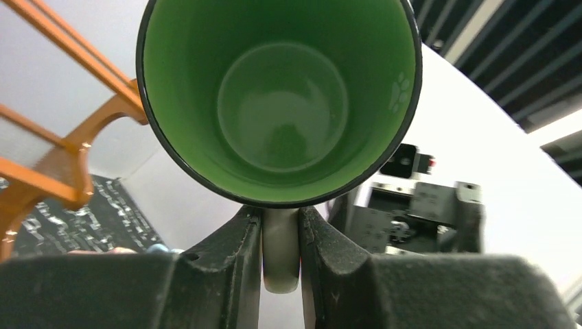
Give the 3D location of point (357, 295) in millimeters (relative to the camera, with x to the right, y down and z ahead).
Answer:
(11, 20, 47)

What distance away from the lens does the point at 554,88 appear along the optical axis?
2231mm

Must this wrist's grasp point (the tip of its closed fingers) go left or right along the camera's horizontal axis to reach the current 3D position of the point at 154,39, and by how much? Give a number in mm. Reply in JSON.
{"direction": "left", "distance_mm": 49}

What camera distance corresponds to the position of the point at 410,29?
107mm

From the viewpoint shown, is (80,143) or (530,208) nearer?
(80,143)

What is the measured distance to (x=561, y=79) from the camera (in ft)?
7.077

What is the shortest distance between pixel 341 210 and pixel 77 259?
0.774 ft

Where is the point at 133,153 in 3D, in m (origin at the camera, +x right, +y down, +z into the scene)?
(-0.451, -0.042, 0.875)

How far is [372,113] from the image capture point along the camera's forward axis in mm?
135

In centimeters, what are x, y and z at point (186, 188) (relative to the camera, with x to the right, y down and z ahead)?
(-30.4, 6.4, 90.9)

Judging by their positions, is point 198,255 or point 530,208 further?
point 530,208

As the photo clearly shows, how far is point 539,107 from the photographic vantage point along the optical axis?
2407 millimetres

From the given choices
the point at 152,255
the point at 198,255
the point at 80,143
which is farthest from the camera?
the point at 80,143

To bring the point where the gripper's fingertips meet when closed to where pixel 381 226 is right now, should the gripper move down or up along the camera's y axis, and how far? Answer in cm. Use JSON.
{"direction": "down", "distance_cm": 3.9}

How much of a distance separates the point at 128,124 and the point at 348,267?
838mm

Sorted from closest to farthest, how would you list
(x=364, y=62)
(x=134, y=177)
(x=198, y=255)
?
1. (x=198, y=255)
2. (x=364, y=62)
3. (x=134, y=177)

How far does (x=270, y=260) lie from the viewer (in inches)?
4.88

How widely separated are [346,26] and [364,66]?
0.019 m

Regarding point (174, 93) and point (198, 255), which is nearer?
point (198, 255)

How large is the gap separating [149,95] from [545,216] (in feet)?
3.254

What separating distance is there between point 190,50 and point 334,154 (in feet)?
0.275

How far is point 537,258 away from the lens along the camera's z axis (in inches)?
29.42

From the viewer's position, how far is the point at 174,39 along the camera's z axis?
0.122m

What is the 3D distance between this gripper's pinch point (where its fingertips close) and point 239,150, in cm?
3.6

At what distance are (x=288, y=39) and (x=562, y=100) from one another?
299.7 centimetres

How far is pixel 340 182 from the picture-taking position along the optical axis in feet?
0.357

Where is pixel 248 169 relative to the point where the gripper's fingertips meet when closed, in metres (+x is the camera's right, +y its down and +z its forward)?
(-0.016, -0.017, 0.001)
